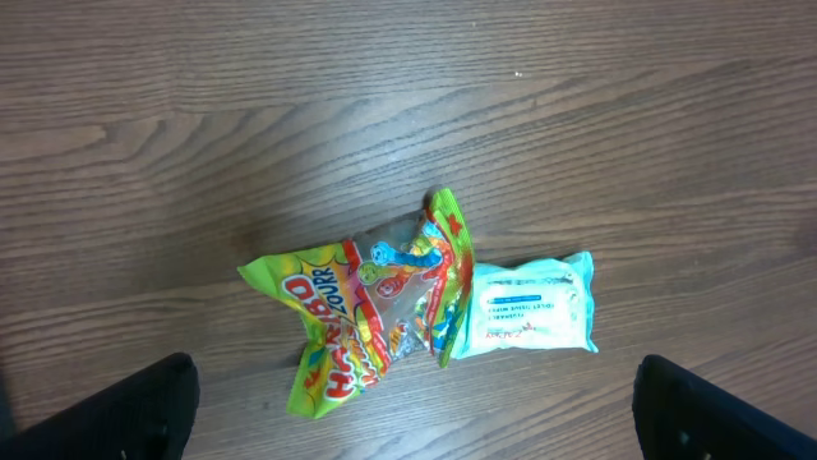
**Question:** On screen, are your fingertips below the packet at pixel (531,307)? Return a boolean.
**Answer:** true

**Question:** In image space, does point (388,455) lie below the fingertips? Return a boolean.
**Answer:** true

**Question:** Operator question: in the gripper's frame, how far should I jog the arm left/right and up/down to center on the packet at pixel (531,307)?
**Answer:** 98 millimetres right, 130 millimetres down

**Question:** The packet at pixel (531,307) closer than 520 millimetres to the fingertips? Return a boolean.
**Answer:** true

